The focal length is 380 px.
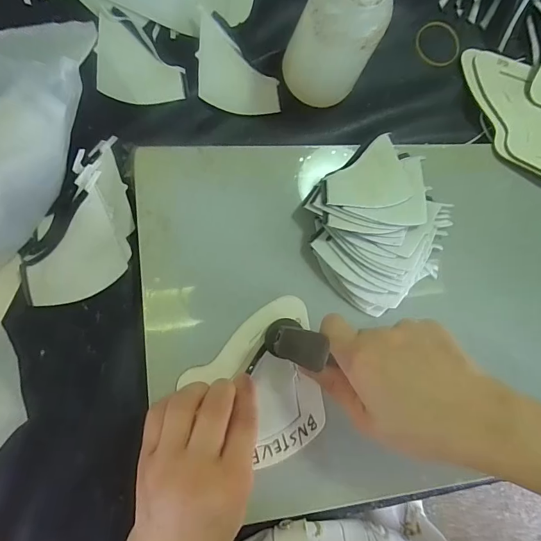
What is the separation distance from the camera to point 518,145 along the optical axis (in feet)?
1.144

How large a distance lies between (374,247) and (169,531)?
229mm

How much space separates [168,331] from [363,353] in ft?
0.465

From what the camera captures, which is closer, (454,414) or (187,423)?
(454,414)

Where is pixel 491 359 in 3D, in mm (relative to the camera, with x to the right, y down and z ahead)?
(199, 80, 347)

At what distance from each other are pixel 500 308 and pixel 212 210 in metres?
0.273

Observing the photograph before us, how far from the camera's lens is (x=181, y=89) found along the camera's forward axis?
0.318m

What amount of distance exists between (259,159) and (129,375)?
7.72 inches

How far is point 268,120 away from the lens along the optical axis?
33.8 cm

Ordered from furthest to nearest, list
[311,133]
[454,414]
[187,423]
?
1. [311,133]
2. [187,423]
3. [454,414]

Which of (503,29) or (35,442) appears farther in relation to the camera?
(503,29)

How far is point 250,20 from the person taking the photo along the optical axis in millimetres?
350

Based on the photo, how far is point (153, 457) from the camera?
0.233 meters

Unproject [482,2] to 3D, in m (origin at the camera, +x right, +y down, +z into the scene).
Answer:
(0.207, -0.261, 0.374)

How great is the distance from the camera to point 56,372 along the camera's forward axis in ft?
0.942

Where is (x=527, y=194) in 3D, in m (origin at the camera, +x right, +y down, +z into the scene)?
(0.240, -0.071, 0.359)

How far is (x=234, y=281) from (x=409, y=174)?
16.7 centimetres

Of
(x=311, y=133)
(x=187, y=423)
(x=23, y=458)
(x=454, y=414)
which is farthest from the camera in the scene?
(x=311, y=133)

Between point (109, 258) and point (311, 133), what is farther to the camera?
point (311, 133)

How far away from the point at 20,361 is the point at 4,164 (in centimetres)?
14.1

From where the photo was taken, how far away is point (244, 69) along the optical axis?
0.327 m

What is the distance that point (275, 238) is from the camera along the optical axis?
303 mm

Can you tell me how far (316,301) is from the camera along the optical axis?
12.12 inches
